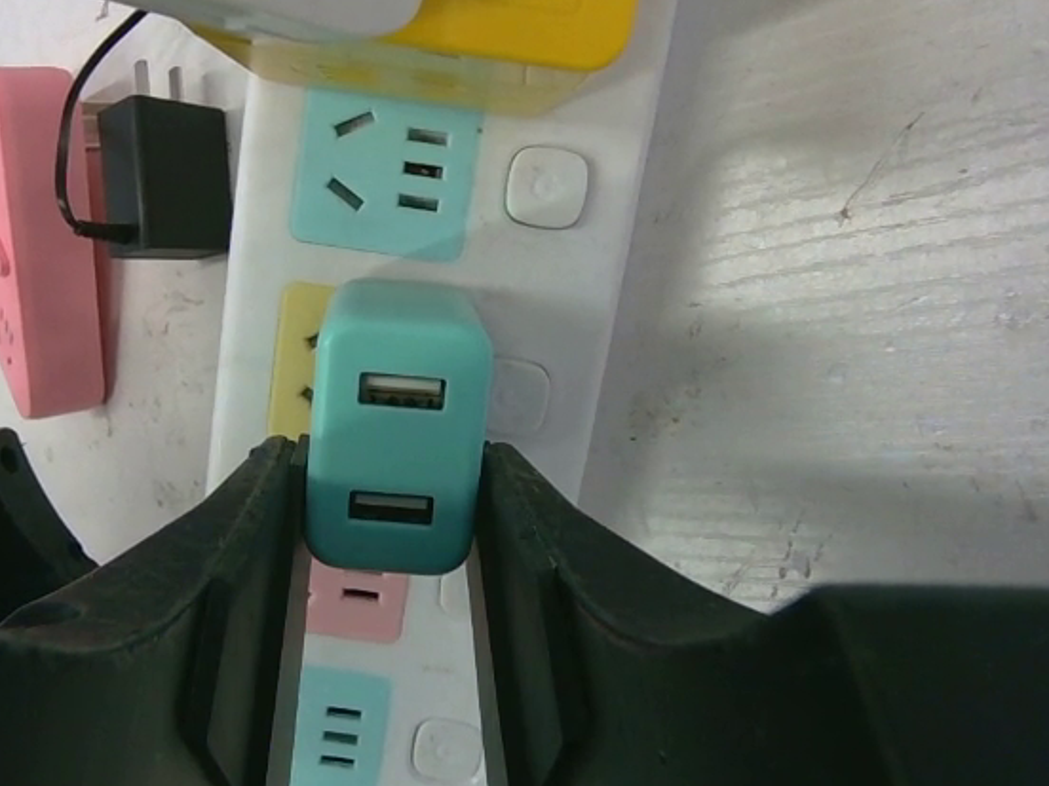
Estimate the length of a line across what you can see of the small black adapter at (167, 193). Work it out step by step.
Physical span ≈ 5.0 cm
Edges: (160, 99), (172, 258)
Span in pixels = √((172 − 160)² + (258 − 99)²) = 159 px
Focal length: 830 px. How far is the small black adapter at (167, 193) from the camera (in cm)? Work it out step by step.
Distance from the camera = focal length × physical span / span in pixels = 830 × 5.0 / 159 = 26.1 cm
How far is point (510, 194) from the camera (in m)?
0.150
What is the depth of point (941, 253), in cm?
14.3
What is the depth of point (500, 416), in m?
0.160
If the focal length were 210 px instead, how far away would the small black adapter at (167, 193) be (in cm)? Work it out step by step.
Distance from the camera = focal length × physical span / span in pixels = 210 × 5.0 / 159 = 6.6 cm
